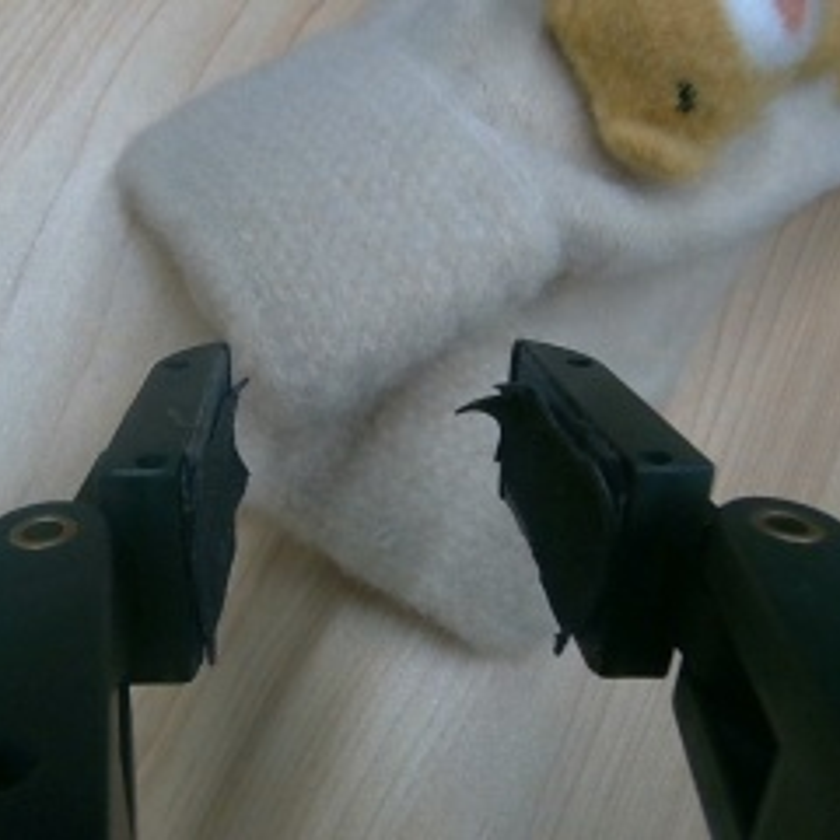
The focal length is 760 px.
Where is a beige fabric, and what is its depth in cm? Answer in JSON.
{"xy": [386, 204], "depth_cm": 14.0}
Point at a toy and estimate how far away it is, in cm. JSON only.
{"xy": [684, 61], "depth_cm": 14.8}
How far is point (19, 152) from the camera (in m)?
0.150
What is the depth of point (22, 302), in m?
0.142
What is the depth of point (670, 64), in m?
0.148
